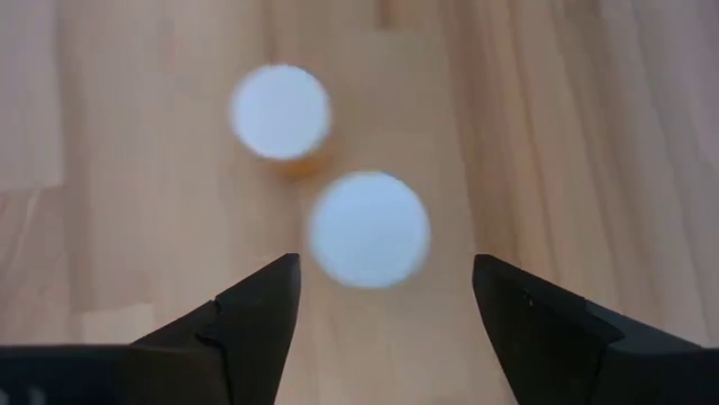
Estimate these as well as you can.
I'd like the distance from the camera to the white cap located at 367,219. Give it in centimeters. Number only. 13.7
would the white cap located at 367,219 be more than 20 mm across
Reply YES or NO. YES
